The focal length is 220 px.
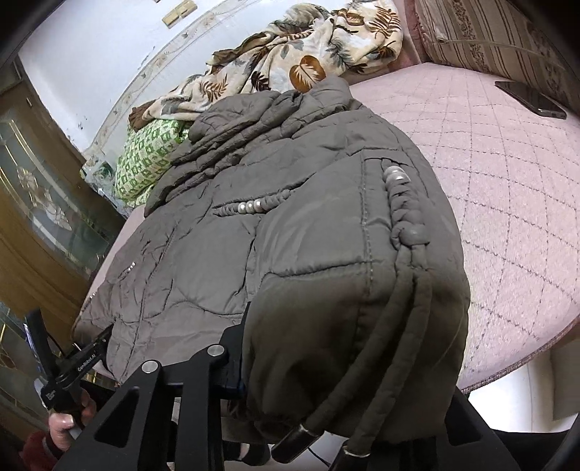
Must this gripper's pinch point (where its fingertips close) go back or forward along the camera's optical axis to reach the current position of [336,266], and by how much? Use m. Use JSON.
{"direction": "back", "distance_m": 0.053}

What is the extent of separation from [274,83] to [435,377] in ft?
2.429

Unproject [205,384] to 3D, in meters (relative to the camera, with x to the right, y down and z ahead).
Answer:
(-0.027, 0.044, 0.060)

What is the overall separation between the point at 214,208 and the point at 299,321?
0.189 m

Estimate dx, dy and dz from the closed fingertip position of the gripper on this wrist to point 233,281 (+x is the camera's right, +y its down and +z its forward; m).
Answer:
(-0.034, -0.016, 0.008)

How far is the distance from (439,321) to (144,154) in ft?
3.025

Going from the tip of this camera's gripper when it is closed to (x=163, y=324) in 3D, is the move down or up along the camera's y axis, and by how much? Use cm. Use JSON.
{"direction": "down", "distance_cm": 2.3}

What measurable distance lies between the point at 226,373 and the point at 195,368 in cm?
1.2

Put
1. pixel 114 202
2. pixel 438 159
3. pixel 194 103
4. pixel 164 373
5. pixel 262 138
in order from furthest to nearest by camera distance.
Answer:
pixel 114 202
pixel 194 103
pixel 262 138
pixel 438 159
pixel 164 373

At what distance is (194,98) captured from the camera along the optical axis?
59.3 centimetres

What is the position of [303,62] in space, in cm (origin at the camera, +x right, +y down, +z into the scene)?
(5.0, -54.7, 47.9)

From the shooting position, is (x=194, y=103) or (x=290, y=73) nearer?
(x=290, y=73)

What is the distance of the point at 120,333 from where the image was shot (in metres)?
0.187

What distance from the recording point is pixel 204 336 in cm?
12.3

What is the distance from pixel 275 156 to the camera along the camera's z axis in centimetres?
23.9

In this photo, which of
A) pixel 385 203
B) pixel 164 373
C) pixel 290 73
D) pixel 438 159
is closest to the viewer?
pixel 164 373

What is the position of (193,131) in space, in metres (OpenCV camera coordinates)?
(-0.194, -0.248, 0.390)

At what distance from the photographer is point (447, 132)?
0.533 feet

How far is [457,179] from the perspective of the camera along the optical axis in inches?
5.02

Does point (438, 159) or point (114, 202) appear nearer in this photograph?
point (438, 159)

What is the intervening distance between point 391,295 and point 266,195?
0.138 meters

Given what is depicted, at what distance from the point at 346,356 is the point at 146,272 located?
0.237 m

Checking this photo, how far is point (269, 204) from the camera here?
17.0 centimetres

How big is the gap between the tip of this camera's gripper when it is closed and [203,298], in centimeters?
5.9

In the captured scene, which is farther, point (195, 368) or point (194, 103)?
point (194, 103)

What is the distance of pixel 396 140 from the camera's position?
0.143 m

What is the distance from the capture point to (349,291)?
68 mm
